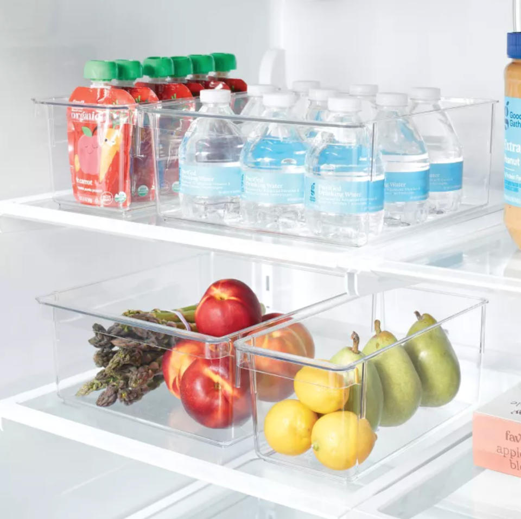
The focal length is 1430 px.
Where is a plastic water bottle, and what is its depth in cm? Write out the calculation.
Position in the image: (343, 178)
Endpoints: (341, 97), (346, 241)
Apparent size = √((346 - 341)² + (241 - 97)²) = 144 px
Real size ≈ 12.1 cm
Depth = focal length × real size / apparent size = 1430 × 12.1 / 144 = 120.2 cm
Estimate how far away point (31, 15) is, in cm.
141.8
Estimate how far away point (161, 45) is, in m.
1.557
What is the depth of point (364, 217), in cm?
119.3
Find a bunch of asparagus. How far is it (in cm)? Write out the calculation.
Position in the image: (132, 356)
Endpoints: (84, 395), (193, 305)
Apparent size = √((193 - 84)² + (395 - 305)²) = 141 px
Real size ≈ 13.8 cm
Depth = focal length × real size / apparent size = 1430 × 13.8 / 141 = 140.0 cm
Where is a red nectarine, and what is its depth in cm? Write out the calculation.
Position in the image: (216, 393)
Endpoints: (189, 365), (243, 422)
Apparent size = √((243 - 189)² + (422 - 365)²) = 79 px
Real size ≈ 7.3 cm
Depth = focal length × real size / apparent size = 1430 × 7.3 / 79 = 132.1 cm
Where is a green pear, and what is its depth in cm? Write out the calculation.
Position in the image: (395, 378)
Endpoints: (379, 321), (406, 421)
Apparent size = √((406 - 379)² + (421 - 321)²) = 104 px
Real size ≈ 9.5 cm
Depth = focal length × real size / apparent size = 1430 × 9.5 / 104 = 130.6 cm
